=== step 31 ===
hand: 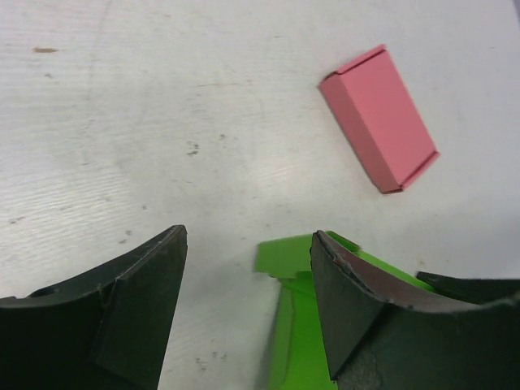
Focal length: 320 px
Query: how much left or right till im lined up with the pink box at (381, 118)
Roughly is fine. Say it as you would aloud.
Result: Right one hundred nineteen millimetres.
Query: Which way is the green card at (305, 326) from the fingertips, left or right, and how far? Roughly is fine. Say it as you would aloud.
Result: Right forty millimetres.
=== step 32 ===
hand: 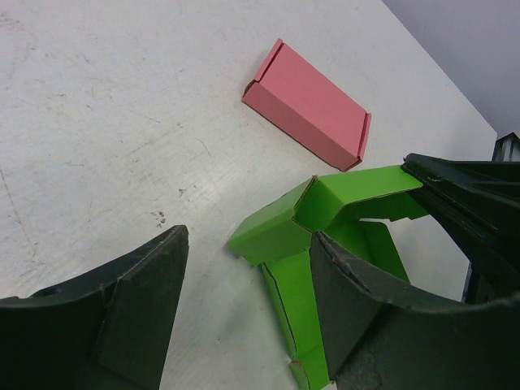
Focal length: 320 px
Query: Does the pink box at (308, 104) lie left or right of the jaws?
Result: Right.
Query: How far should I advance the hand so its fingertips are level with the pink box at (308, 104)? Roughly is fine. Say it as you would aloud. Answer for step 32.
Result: One hundred eighty-one millimetres.
